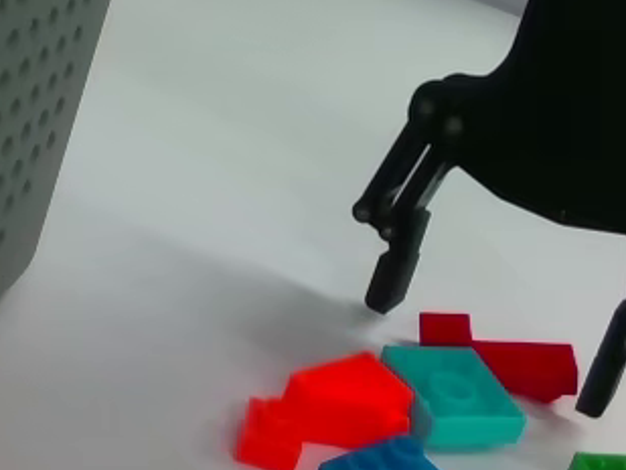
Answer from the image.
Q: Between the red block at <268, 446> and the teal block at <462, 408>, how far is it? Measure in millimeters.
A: The teal block at <462, 408> and the red block at <268, 446> sit about 63 millimeters from each other.
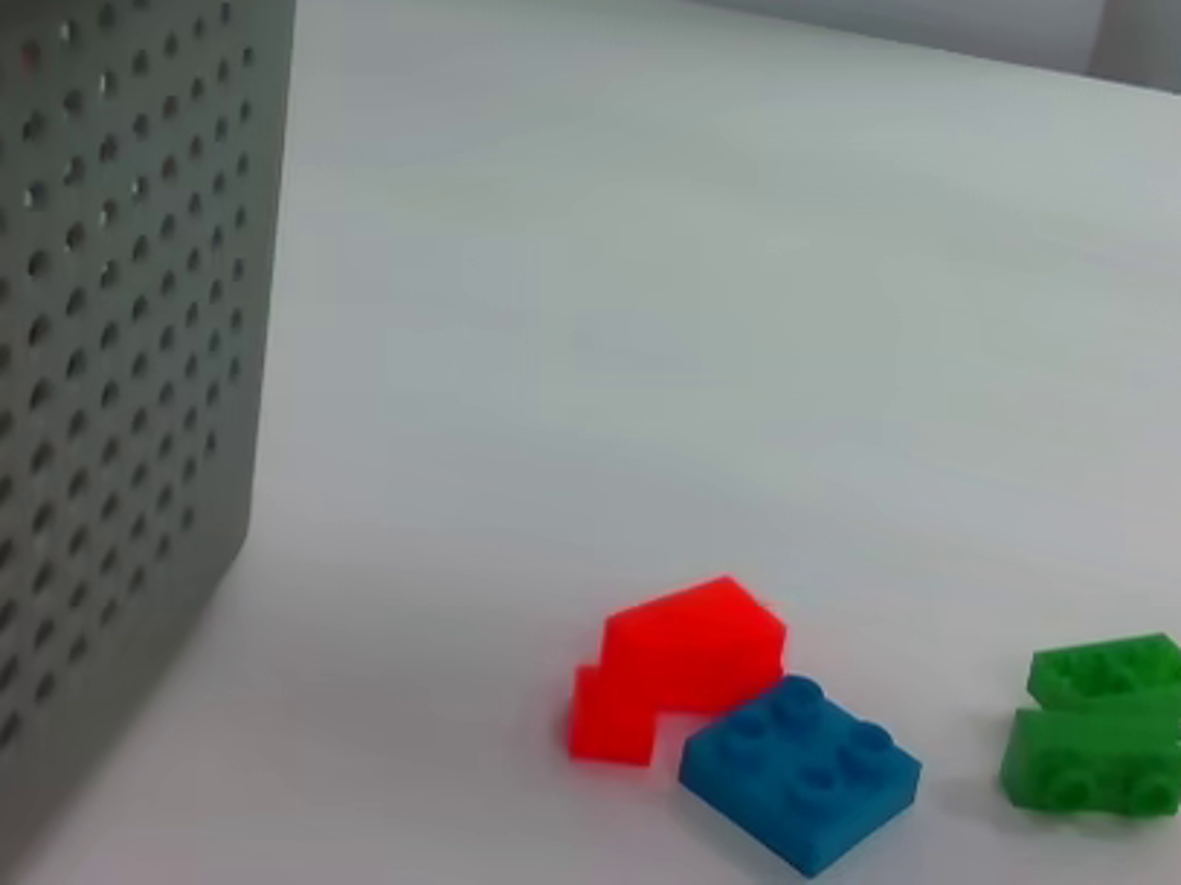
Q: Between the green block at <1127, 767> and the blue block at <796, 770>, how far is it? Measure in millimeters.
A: The blue block at <796, 770> and the green block at <1127, 767> sit about 62 millimeters from each other.
